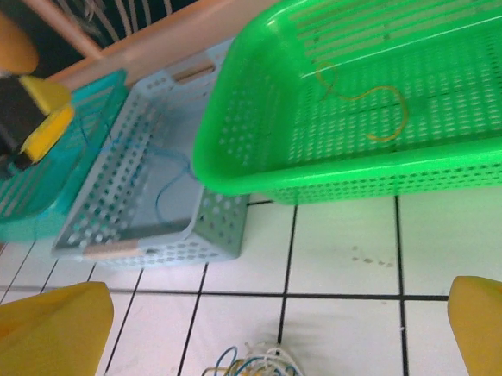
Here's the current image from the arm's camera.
What depth would a depth sensor at the camera report for the green basket at x=366, y=168? -> 21.7 cm.
From the wrist camera, does the green basket at x=366, y=168 show up left or right of the gripper? -> Right.
